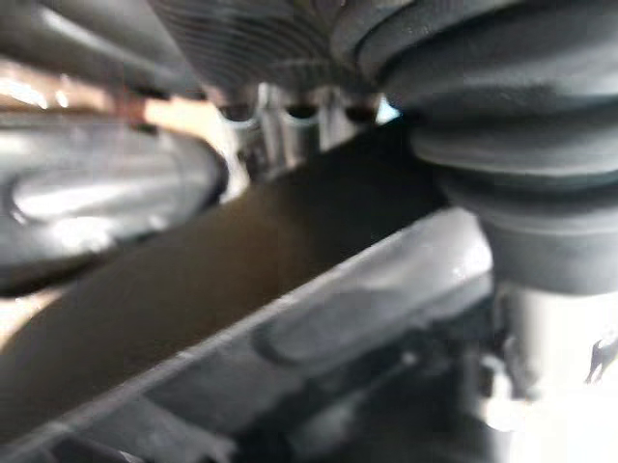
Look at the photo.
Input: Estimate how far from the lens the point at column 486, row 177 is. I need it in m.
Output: About 0.06 m from the camera.
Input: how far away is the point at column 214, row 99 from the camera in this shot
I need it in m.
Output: Roughly 0.10 m from the viewpoint.
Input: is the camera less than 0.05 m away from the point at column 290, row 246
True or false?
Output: False.
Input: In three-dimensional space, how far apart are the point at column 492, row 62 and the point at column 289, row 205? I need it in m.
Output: Close to 0.06 m.
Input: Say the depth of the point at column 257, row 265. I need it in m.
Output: The camera is 0.08 m from the point at column 257, row 265.
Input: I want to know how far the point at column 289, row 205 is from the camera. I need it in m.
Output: That's 0.09 m.
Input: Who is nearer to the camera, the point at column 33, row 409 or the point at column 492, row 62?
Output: The point at column 492, row 62 is in front.
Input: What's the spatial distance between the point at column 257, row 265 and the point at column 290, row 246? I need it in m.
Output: I'd say 0.01 m.
